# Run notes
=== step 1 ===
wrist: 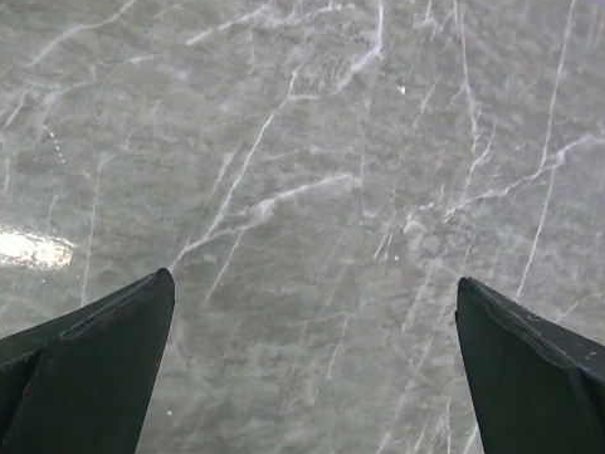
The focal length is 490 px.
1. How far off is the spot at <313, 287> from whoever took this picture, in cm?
36.5
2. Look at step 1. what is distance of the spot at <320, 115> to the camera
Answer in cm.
39.9
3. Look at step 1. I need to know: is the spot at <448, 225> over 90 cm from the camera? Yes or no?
No
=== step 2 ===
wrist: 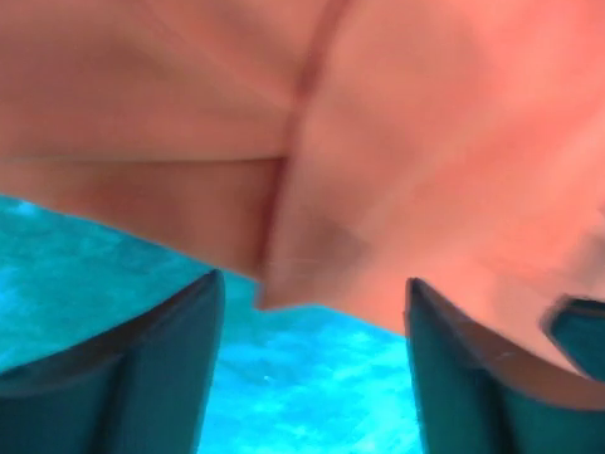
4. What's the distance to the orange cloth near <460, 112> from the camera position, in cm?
18.4
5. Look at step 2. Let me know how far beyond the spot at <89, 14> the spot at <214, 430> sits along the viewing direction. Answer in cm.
10.7
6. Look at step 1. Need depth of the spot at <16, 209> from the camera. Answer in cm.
28.7
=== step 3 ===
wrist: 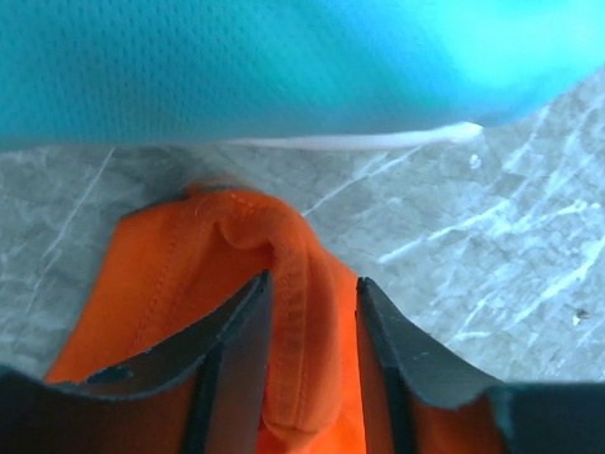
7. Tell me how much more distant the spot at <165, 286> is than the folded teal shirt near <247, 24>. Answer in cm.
9.9
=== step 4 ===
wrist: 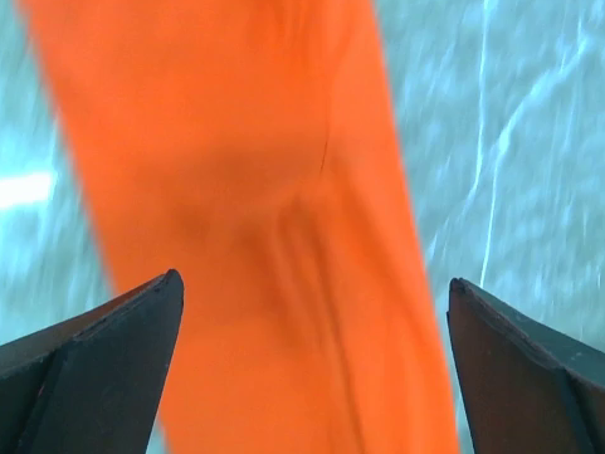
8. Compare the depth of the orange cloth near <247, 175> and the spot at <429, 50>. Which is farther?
spot at <429, 50>
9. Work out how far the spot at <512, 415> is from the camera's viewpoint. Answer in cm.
9.3
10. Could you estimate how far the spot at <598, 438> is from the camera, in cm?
6.3
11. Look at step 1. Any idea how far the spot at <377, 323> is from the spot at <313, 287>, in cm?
6.3
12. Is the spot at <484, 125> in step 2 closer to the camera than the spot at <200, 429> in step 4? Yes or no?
Yes
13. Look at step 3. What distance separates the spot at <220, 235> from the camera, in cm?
16.7
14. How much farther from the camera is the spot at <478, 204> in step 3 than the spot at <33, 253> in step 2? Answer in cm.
9.3
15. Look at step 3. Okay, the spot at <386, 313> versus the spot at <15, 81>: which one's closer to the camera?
spot at <15, 81>
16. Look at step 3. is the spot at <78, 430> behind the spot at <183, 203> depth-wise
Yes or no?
No
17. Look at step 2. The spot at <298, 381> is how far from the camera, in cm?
23.2
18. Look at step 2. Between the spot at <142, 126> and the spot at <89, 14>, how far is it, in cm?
2.9
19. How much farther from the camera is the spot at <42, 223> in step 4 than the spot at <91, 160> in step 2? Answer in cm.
14.5
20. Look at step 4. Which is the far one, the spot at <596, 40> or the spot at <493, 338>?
spot at <596, 40>
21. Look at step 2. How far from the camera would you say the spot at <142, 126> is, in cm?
13.5
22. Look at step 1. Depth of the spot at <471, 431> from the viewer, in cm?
40.6
